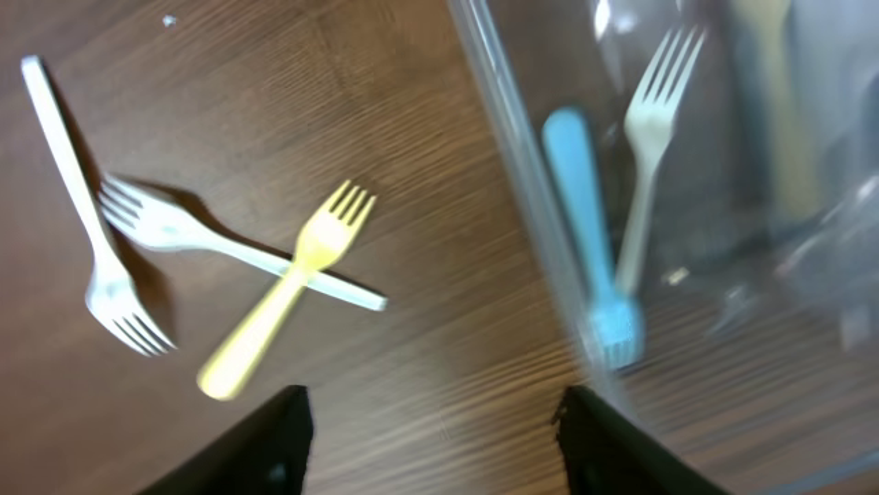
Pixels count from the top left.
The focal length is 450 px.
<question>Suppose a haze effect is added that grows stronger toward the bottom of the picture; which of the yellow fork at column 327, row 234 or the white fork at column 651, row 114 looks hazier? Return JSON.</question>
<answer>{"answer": "the yellow fork"}</answer>
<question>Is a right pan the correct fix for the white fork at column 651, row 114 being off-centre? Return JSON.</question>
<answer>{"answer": "yes"}</answer>
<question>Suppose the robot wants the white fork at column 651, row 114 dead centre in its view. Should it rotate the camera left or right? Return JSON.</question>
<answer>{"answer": "right"}</answer>
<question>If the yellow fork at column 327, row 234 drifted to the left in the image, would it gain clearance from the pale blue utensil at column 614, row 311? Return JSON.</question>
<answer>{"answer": "yes"}</answer>
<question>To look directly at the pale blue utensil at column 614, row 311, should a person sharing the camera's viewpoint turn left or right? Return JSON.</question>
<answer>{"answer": "right"}</answer>
